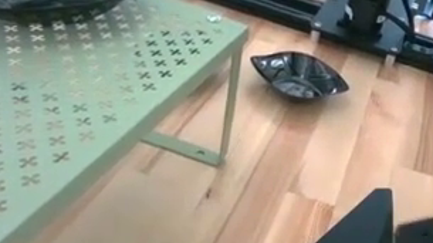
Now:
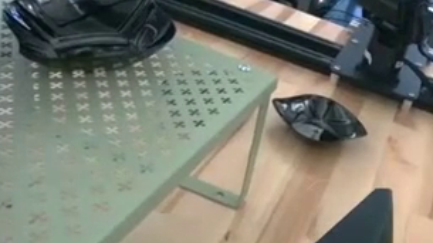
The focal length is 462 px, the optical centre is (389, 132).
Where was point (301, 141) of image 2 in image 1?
[282, 98]
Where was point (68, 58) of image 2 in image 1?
[22, 10]
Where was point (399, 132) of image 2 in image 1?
[382, 87]
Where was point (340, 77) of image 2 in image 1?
[321, 34]
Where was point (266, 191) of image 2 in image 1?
[247, 148]
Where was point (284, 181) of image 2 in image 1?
[265, 138]
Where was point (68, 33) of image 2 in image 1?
out of view
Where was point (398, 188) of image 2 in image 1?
[382, 141]
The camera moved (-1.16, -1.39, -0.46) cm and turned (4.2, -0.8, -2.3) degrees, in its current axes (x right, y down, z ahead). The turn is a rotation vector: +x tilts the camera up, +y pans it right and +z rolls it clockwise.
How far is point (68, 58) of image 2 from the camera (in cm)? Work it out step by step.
Match in image 1: (22, 10)
Lens distortion: too large to triangulate
Estimated depth: about 26.0 cm
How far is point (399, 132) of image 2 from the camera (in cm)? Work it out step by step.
Match in image 1: (382, 87)
Lens distortion: small
Without the rotation = (382, 87) rotated by (-4.2, 0.8, 2.3) degrees = (390, 121)
Parallax in y = 121 - 132 = -11 px
Pixels from centre = 121 - 132 = -11 px
Depth = (focal length * move down - pixels from centre * move ahead) / parallax = (462 * (-1.39) - (-11) * (-0.46)) / (-11) = (-642.18 - 5.06) / (-11) = -647.24 / (-11) = 58.8 cm
